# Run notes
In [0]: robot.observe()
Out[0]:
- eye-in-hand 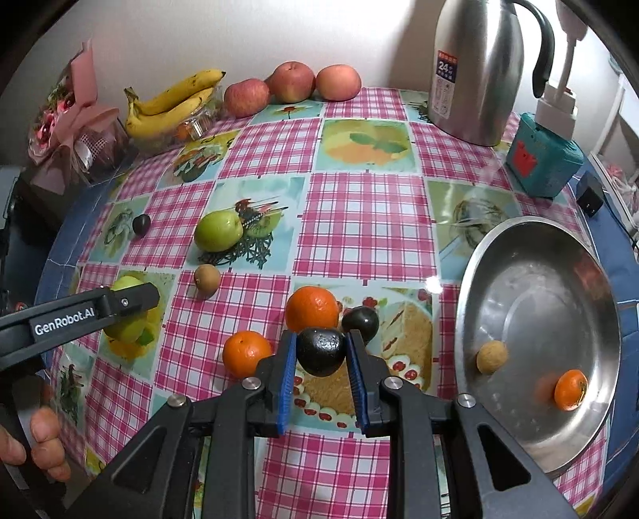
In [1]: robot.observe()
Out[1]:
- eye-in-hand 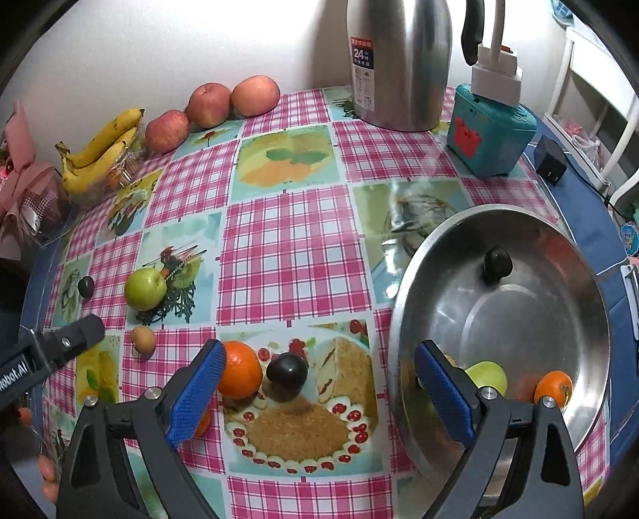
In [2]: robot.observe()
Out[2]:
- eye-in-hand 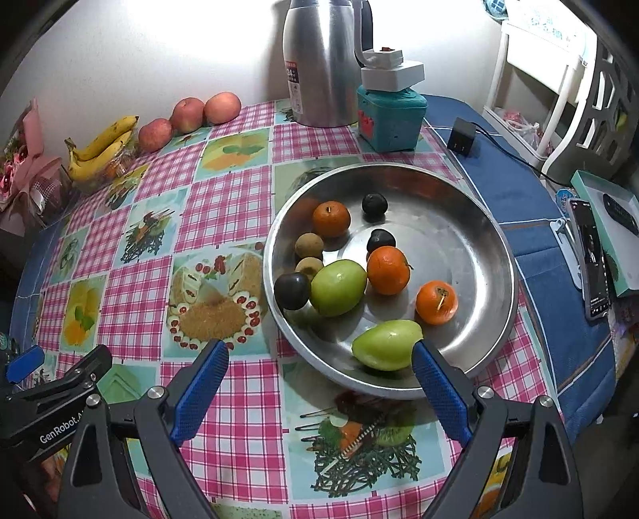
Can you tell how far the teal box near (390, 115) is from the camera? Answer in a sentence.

Its depth is about 0.246 m.

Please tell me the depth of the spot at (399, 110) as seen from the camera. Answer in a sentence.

That's 0.238 m.

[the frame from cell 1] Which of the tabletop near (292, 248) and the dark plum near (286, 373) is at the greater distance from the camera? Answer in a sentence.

The tabletop, it's more distant.

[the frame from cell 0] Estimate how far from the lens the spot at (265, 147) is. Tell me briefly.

Roughly 0.285 m.

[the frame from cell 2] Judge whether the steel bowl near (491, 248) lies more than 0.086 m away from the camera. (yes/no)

yes

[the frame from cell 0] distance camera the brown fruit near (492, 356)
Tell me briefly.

Approximately 0.135 m.

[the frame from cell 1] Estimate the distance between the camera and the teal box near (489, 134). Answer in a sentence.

The teal box near (489, 134) sits about 0.159 m away.

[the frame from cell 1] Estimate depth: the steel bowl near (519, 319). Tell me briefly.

Roughly 0.149 m from the viewpoint.

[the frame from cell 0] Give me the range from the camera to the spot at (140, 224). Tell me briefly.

Roughly 0.246 m from the viewpoint.

